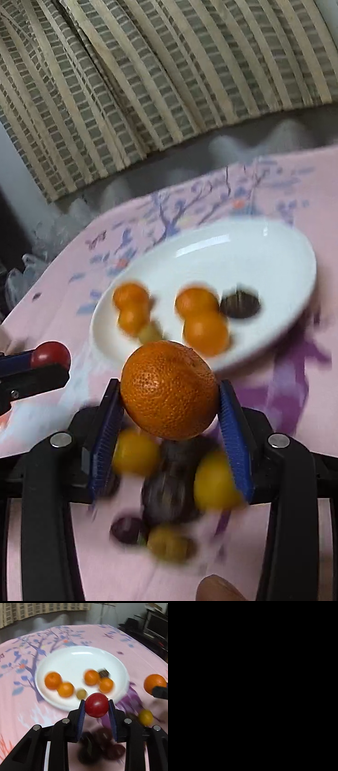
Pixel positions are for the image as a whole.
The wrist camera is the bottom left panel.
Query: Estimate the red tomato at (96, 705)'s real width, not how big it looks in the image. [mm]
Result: 28
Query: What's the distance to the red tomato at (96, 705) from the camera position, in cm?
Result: 10
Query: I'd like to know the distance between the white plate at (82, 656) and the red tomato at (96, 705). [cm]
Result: 26
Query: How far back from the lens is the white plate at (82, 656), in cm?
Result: 34
